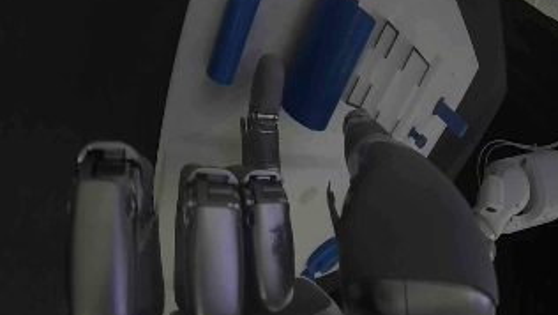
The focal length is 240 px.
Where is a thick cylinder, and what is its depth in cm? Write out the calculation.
Pixel: (325, 57)
Edges: (296, 46), (352, 73)
Apparent size = √((352 − 296)² + (73 − 46)²) = 62 px
Actual size ≈ 3.3 cm
Distance = focal length × actual size / apparent size = 240 × 3.3 / 62 = 12.8 cm
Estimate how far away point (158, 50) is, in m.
0.103
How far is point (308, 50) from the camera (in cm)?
12.3
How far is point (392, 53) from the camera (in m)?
0.165
